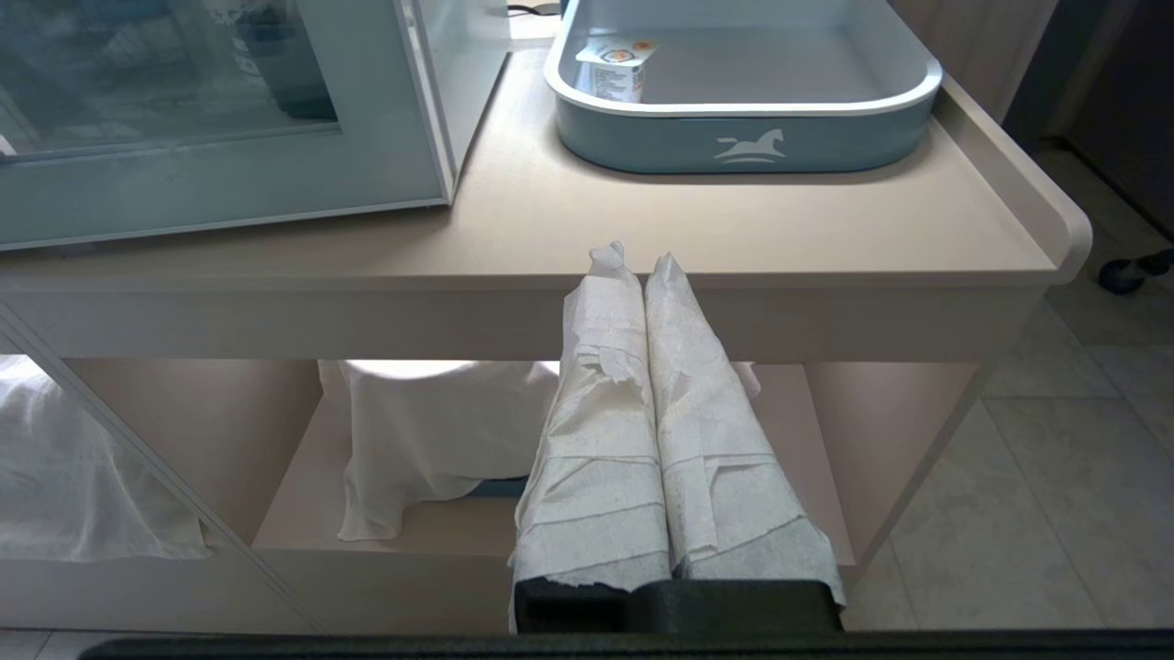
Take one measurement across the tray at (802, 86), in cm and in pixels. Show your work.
Real span ≈ 32.3 cm
Endpoints: (551, 86), (939, 86)
Span in the image = 939 - 551 = 388 px
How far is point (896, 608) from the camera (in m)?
1.12
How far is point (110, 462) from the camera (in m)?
0.80
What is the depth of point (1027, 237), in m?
0.44
